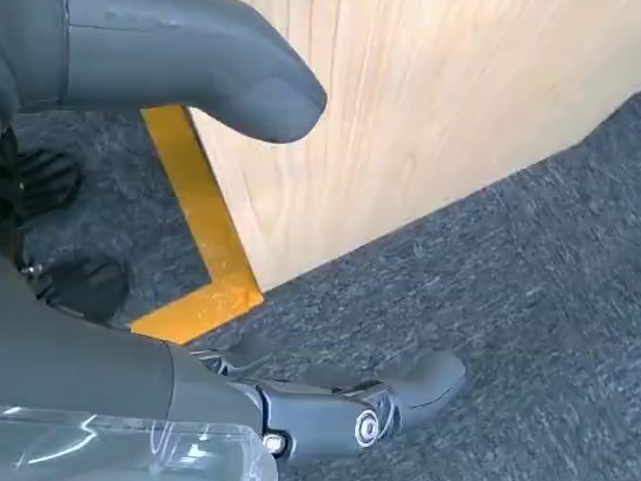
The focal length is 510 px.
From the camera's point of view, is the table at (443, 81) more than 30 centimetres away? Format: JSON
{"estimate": true}
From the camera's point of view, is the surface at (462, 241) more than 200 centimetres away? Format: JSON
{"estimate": false}
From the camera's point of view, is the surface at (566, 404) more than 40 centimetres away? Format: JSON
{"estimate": true}
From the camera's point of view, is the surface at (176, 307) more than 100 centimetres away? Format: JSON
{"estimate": false}
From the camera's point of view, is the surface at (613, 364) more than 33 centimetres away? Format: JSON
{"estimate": true}
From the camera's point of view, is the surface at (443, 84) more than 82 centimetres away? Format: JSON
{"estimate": false}
